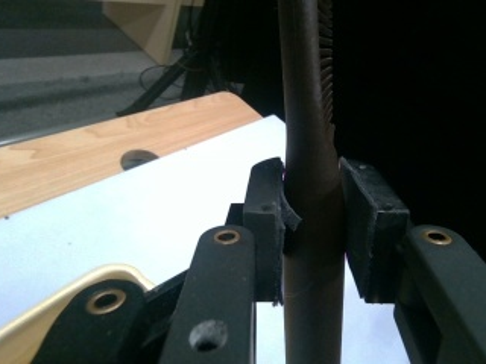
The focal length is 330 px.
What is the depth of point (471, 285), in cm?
5.8
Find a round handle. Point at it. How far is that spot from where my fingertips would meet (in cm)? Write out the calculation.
Where the fingertips would meet: at (305, 188), depth ≈ 11.2 cm
Round handle: at (312, 251), depth ≈ 9.3 cm
Forward = object depth − fingertip depth = 9.3 − 11.2 = -1.9 cm
Right of the fingertips ≈ 0.0 cm
Down from the fingertips ≈ 1.7 cm
Distance = √(forward² + right² + down²) = √((-1.9)² + 0.0² + 1.7²) = 2.5 cm
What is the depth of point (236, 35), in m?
1.437
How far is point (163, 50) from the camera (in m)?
1.758
